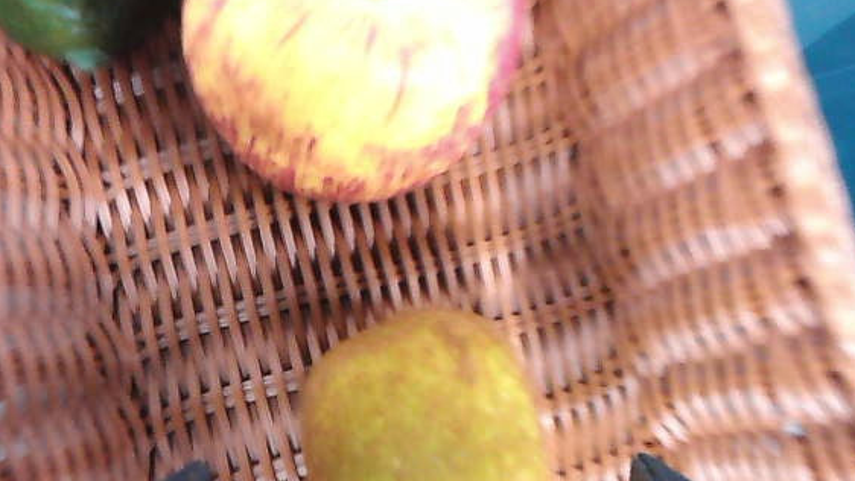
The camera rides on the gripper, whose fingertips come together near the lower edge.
[request] Which direction, left or right, aligns the end effector with the green fruit seen at [61, 0]? Return JSON.
[reply] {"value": "left"}
[request] Which direction, left or right, aligns the end effector with the brown wicker basket seen at [688, 250]? Return JSON.
[reply] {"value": "right"}
[request] Find: distance between gripper tips and the golden oval fruit seen at [428, 471]. Give it in centimetres. Return JSON.
[reply] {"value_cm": 1.7}
[request] Distance from the jaw tips to the brown wicker basket seen at [688, 250] along the approach axis? Give it in centimetres. Return JSON.
[reply] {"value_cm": 6.0}
